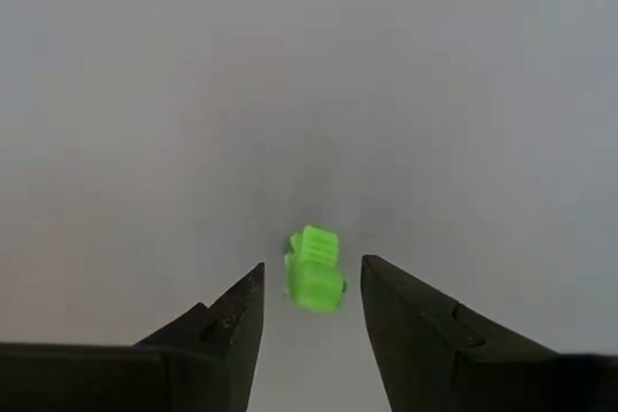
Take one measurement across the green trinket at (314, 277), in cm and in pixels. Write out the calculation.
Actual span ~ 2.7 cm
Opposite edges: (313, 226), (316, 311)
Span in pixels = sqrt((316 - 313)**2 + (311 - 226)**2) = 85 px
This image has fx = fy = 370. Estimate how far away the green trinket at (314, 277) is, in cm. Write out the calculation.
Distance from the camera = focal length * actual span / span in pixels = 370 * 2.7 / 85 = 11.8 cm
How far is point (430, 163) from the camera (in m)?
0.125
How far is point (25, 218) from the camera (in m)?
0.121
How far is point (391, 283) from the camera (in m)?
0.083
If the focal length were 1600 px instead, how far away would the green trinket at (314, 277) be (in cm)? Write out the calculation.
Distance from the camera = focal length * actual span / span in pixels = 1600 * 2.7 / 85 = 50.8 cm
